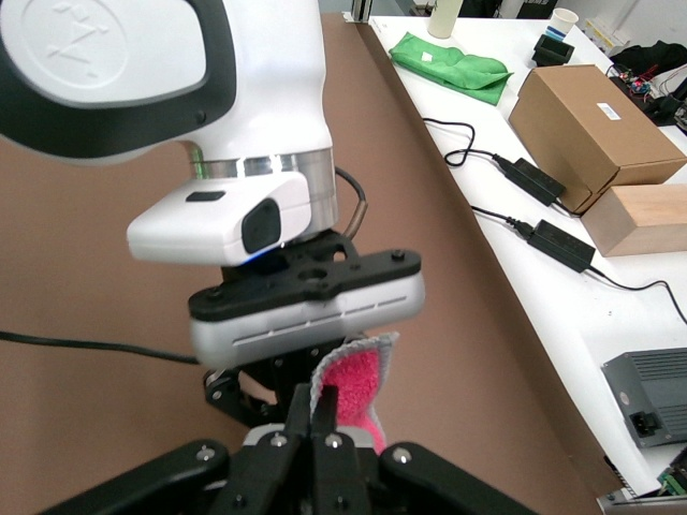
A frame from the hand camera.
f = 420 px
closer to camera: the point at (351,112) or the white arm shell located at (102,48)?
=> The white arm shell located at (102,48).
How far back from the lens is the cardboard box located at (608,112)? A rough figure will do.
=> About 31 inches.
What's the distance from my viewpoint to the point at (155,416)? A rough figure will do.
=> About 19 inches.
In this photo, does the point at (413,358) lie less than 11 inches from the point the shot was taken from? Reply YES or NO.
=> NO.
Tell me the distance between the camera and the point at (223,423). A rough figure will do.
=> About 20 inches.
